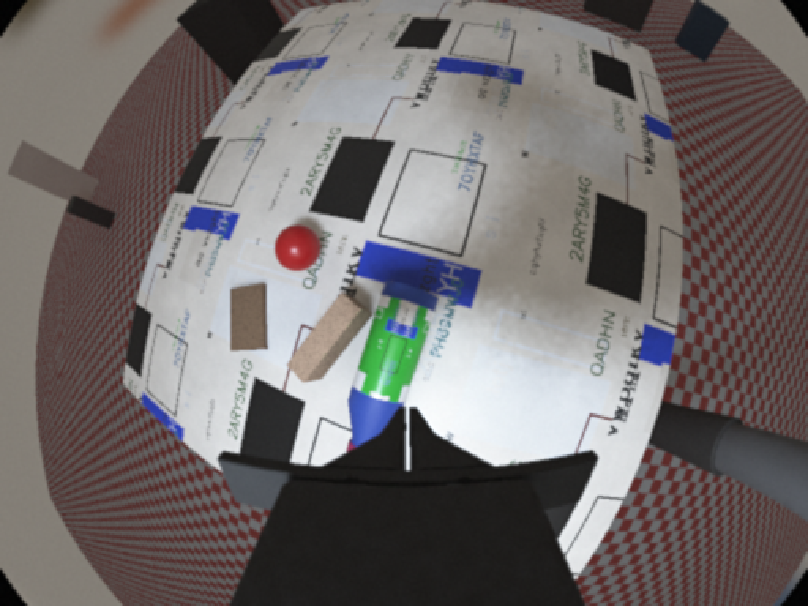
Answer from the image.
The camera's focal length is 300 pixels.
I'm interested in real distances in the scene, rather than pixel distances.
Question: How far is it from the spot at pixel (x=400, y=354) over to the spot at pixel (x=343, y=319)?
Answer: 3 inches.

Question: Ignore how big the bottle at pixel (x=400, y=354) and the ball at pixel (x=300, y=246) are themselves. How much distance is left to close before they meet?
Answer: 4 inches.

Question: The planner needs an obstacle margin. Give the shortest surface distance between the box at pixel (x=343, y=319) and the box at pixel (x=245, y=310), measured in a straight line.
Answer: 2 inches.

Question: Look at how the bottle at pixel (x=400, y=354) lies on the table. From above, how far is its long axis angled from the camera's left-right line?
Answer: 72 deg.

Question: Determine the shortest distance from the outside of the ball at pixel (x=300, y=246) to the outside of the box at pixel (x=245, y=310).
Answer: 2 inches.

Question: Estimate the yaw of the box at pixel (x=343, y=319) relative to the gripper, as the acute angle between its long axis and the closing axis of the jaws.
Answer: 50 deg.

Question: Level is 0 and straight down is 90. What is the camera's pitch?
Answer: 77 deg.

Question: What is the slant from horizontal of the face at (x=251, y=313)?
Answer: 0 deg.

